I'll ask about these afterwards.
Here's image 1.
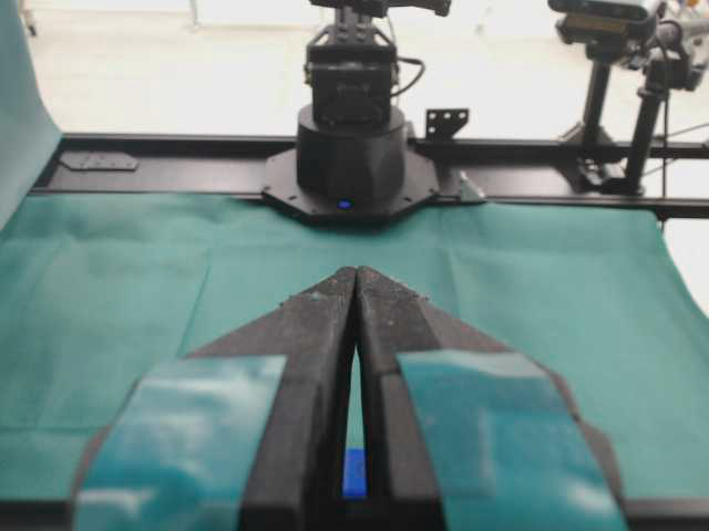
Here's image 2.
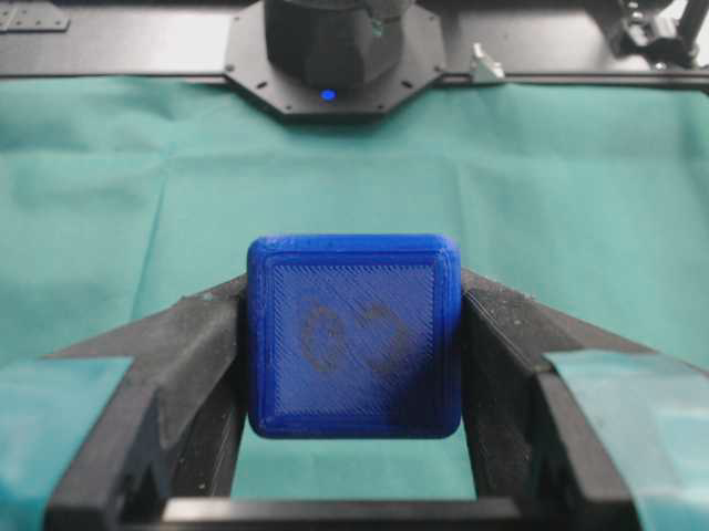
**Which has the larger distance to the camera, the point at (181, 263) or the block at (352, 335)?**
The point at (181, 263)

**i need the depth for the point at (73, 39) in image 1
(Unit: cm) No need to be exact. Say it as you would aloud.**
Three hundred thirty-one centimetres

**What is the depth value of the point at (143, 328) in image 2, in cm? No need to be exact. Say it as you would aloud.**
Twelve centimetres

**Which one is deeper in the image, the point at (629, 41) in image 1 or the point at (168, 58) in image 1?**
The point at (168, 58) in image 1

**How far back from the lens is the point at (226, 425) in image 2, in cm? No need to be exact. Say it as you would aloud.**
Fourteen centimetres

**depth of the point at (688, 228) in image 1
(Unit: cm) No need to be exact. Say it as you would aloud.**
Seventy-six centimetres

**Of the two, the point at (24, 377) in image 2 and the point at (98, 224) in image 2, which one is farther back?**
The point at (98, 224) in image 2

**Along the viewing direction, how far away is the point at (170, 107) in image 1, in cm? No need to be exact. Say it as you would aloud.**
Two hundred fifty-eight centimetres

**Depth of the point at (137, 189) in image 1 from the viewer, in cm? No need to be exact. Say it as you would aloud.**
Eighty-one centimetres

